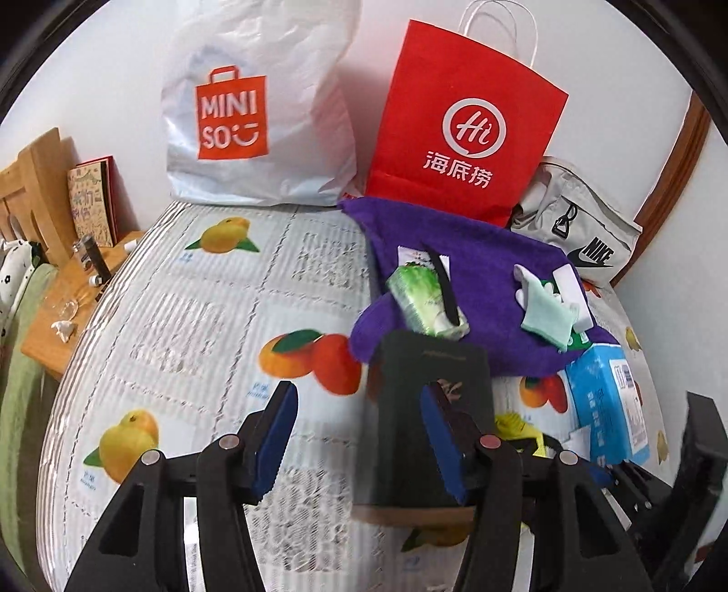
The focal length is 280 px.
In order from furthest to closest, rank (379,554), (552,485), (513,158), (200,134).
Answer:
1. (513,158)
2. (200,134)
3. (379,554)
4. (552,485)

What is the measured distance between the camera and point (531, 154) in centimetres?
28.2

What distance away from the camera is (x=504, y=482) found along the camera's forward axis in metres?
0.057

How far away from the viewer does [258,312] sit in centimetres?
23.5

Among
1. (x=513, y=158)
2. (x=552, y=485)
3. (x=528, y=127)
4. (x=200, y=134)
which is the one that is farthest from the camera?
(x=513, y=158)

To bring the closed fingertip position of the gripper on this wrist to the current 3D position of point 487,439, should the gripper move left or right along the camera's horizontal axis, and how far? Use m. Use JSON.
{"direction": "right", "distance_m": 0.040}

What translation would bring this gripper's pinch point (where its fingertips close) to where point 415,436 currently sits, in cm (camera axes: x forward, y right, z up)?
(0.8, 3.0, -3.0)

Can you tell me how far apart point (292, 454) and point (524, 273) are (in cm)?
29.3

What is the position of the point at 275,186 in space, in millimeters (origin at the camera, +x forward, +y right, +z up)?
(284, -96, 147)

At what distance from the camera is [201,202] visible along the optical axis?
302mm

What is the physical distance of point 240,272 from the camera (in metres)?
0.257

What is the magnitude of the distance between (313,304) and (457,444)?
19.7 centimetres

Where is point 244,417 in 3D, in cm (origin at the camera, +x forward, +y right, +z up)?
(18.0, -8.3, -7.3)

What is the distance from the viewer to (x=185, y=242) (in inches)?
10.44

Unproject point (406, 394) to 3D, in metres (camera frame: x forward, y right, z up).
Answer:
(0.153, 0.027, -0.044)

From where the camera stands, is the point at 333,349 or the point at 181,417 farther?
the point at 333,349

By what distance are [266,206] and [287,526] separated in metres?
0.342

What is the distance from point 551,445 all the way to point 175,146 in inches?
20.43

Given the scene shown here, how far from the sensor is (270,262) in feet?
0.891

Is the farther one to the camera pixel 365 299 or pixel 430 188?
pixel 430 188

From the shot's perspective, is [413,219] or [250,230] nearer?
[250,230]

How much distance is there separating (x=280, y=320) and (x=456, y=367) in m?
0.148

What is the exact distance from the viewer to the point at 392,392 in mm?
154

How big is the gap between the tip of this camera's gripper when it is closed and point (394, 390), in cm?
3.2

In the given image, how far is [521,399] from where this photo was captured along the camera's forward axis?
23.7 centimetres

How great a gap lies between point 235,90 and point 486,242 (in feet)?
1.210

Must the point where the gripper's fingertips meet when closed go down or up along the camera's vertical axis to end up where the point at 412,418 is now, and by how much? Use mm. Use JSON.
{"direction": "down", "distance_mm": 21}
